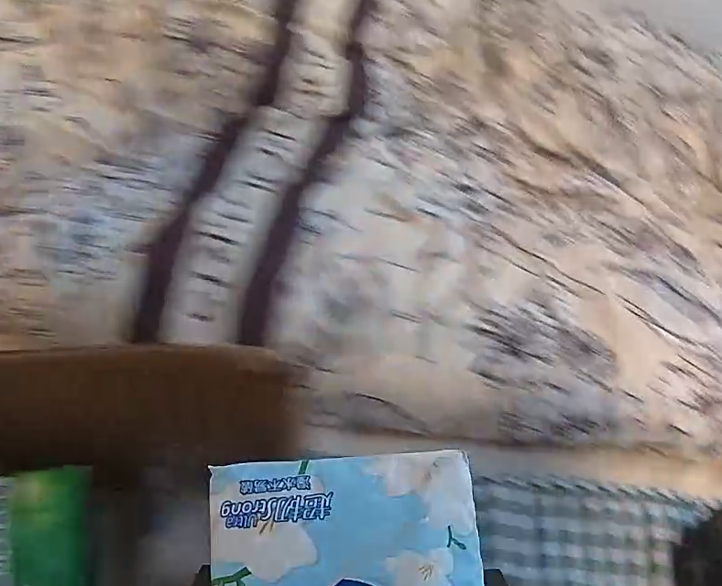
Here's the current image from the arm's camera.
How long would a straight line from pixel x=271, y=276 to pixel x=697, y=48 be, in millimetres? Leave out the unit.
623
Tell me the distance from the viewpoint to pixel x=391, y=123. (Unit: millimetres) Leave out the unit.
590
Distance from pixel x=391, y=123 to pixel x=519, y=580, in millimetres? Leave out the unit.
460
